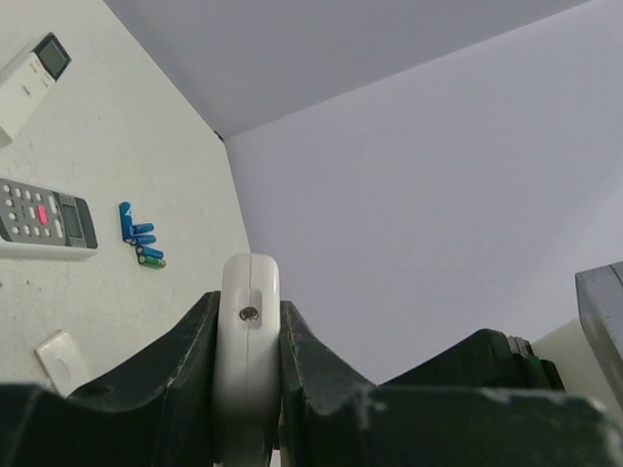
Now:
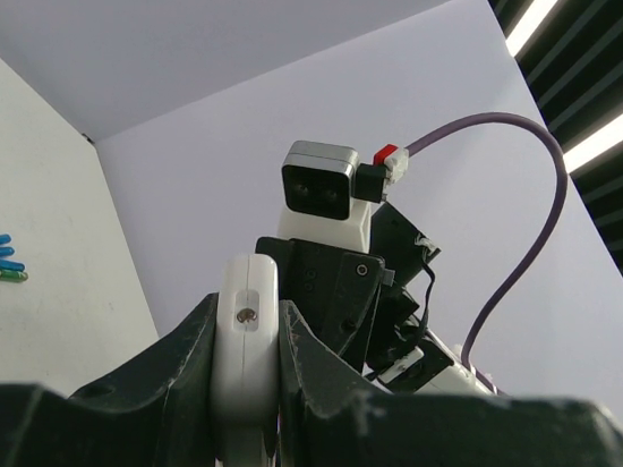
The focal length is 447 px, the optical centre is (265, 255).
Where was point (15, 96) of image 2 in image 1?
[162, 95]
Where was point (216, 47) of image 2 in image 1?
[352, 46]
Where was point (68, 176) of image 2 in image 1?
[201, 171]
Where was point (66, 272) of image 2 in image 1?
[195, 263]
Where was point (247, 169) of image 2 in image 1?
[372, 172]
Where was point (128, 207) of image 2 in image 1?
[251, 204]
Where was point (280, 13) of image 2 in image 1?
[423, 9]
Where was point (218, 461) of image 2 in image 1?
on the gripper
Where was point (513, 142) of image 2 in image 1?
out of view
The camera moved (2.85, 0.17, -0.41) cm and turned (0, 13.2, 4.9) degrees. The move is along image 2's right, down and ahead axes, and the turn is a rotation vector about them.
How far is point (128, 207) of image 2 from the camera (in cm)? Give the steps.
Same point in image 1: (251, 204)
Lens distortion: small
With the camera's turn undone = (251, 204) rotated by (0, -13.2, -4.9) degrees = (141, 208)
Disparity in x = 141 - 128 = 13 px
Pixels from centre = 141 - 265 = -124 px
Depth = (focal length * move right - pixels from centre * move ahead) / disparity = (447 * 2.85 - (-124) * (-0.41)) / 13 = (1273.95 - 50.84) / 13 = 1223.11 / 13 = 94.1 cm
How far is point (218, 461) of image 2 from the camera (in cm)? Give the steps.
Same point in image 1: it moves with the camera, so can't triangulate
Depth by eye ≈ 6.4 cm
